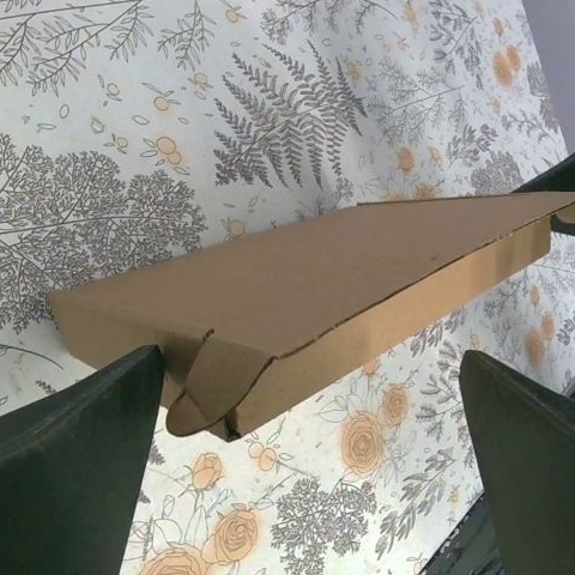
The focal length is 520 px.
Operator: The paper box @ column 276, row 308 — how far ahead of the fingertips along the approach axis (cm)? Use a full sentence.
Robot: Measured along the approach axis, the fingertips are short of the paper box @ column 276, row 308 by 1.8 centimetres.
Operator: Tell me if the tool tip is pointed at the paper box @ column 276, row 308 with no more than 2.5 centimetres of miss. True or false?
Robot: true
